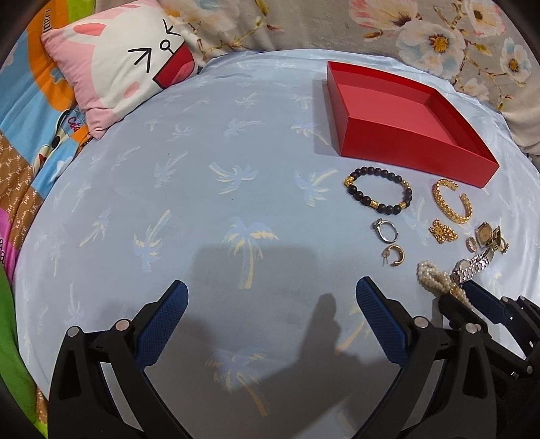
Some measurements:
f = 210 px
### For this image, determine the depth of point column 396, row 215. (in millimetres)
164 millimetres

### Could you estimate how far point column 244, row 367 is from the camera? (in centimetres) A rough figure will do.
11 centimetres

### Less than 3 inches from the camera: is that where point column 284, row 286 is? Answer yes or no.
no

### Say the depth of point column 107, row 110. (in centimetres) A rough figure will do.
28 centimetres

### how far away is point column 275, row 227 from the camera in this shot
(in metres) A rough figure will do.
0.16 metres

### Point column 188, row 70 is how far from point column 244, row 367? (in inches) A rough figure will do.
25 inches

